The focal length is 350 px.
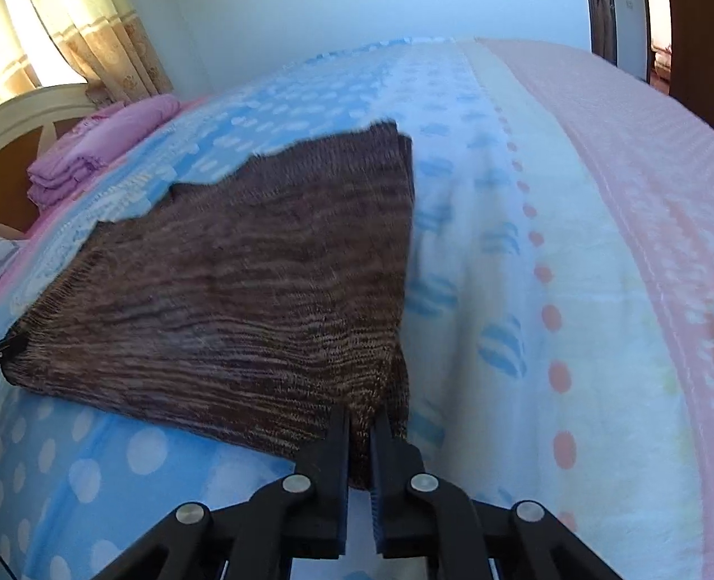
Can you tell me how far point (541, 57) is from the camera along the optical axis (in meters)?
0.574

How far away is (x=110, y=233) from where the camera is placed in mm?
345

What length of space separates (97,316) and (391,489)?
28.2 cm

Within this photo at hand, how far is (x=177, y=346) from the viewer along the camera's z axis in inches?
7.28

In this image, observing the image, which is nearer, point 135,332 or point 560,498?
point 560,498

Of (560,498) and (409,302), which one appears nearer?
(560,498)

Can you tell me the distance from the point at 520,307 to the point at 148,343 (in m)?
0.220

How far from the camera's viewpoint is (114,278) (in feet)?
0.865

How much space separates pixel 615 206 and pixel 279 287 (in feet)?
0.785

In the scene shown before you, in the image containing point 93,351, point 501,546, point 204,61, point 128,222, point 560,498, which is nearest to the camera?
point 501,546

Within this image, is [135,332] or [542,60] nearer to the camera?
[135,332]

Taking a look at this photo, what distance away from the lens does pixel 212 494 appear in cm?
12.4

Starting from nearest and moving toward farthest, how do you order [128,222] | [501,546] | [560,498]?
1. [501,546]
2. [560,498]
3. [128,222]

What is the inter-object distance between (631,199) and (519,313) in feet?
0.531

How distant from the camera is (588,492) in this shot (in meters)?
0.089

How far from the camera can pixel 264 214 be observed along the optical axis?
0.826ft

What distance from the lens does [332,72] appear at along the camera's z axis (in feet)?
2.323

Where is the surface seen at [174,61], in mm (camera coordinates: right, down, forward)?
(-1124, -1472, 1587)

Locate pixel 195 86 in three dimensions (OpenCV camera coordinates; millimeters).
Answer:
(-1056, -1387, 1824)

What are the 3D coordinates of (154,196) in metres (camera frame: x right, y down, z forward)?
(-0.287, -0.140, 0.420)

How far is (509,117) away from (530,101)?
84 mm

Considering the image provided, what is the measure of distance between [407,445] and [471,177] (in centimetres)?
21.4

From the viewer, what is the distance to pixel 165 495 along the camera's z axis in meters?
0.126
